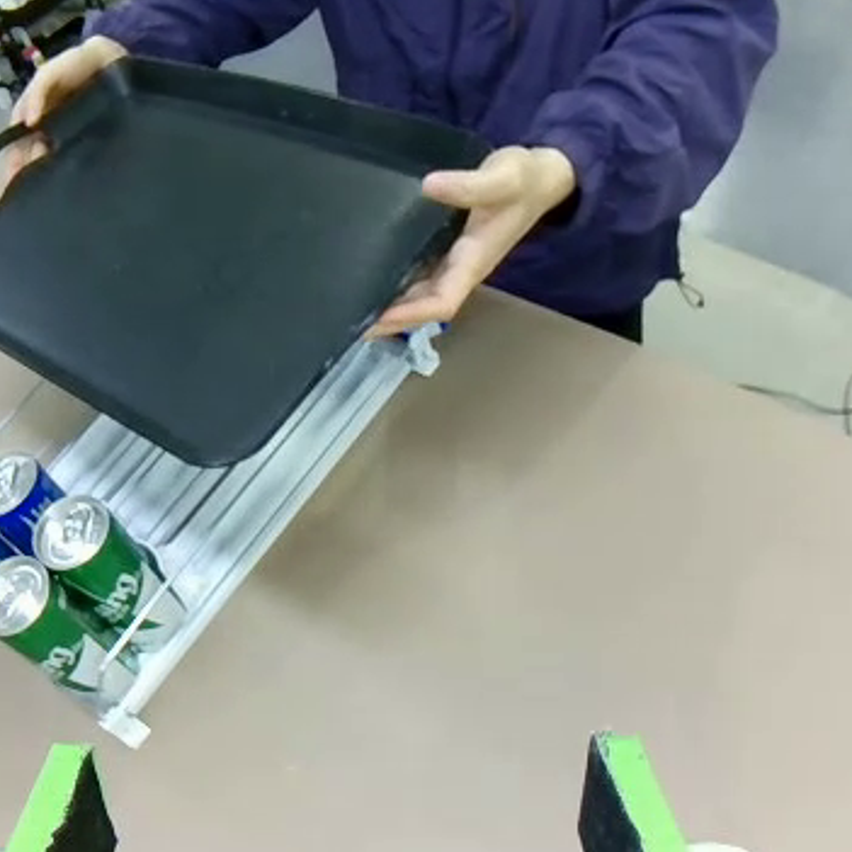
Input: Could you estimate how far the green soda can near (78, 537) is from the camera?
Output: about 50.3 centimetres
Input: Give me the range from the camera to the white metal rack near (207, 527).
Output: about 65.5 centimetres
